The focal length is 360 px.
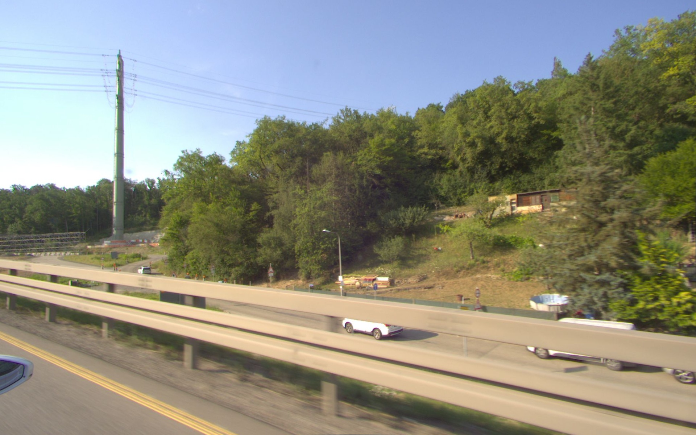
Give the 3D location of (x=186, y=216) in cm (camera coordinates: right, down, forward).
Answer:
(-2813, -128, 6189)

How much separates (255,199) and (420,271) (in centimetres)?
3922

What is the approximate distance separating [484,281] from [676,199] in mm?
18422

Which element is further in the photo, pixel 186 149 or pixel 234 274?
pixel 186 149

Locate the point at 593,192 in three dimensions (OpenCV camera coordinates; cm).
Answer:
(1455, -181, 2112)

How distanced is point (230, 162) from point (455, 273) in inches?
2282

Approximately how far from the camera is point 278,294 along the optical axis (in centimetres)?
4065

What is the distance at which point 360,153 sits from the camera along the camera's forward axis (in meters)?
60.8

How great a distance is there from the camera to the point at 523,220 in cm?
4501

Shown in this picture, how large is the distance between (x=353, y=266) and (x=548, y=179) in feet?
98.6

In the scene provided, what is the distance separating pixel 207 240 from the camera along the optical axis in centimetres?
5233

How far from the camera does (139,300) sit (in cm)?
3858

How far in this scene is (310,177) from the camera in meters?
57.5

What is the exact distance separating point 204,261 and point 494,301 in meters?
39.2

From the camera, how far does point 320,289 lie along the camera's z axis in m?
42.0

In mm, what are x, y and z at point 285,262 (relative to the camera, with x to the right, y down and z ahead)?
(-9472, 5593, 53665)

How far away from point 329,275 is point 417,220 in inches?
554

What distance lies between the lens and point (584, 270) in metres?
19.6

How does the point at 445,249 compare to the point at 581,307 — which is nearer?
the point at 581,307

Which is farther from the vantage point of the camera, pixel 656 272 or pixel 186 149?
pixel 186 149

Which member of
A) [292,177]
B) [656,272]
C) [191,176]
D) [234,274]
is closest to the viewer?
[656,272]

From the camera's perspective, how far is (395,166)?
60.9 m

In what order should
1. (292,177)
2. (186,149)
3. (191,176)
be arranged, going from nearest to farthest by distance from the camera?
1. (292,177)
2. (191,176)
3. (186,149)
